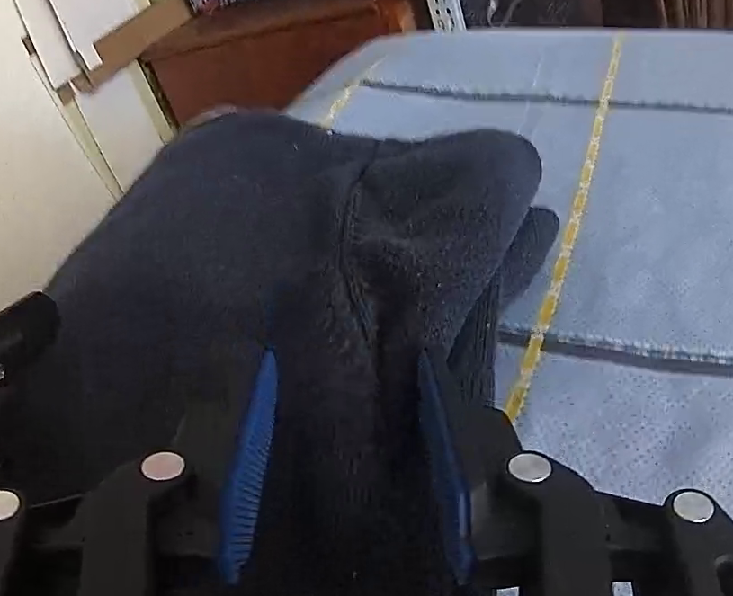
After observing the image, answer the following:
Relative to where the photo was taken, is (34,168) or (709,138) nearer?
(709,138)

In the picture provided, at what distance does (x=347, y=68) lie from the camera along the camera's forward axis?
0.378 metres

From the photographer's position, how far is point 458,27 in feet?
2.711

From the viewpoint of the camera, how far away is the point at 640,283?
181 millimetres

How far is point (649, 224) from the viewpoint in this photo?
0.199m

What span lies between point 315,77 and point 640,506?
3.084 ft

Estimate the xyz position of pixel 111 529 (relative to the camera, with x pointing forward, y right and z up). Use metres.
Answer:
(0.067, -0.035, -0.033)

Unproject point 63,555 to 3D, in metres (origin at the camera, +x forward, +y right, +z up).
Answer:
(0.066, -0.043, -0.039)

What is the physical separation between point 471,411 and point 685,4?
771 millimetres

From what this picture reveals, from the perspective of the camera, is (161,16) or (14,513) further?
(161,16)

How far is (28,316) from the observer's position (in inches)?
5.69

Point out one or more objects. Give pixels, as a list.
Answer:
- sweater [309, 259]

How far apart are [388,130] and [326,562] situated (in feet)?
0.798

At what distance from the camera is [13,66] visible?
2.748ft

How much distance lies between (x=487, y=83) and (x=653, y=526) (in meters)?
0.289

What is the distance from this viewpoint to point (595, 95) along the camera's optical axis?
272 millimetres

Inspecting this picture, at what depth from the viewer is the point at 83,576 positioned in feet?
0.189

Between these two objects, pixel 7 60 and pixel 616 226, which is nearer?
pixel 616 226
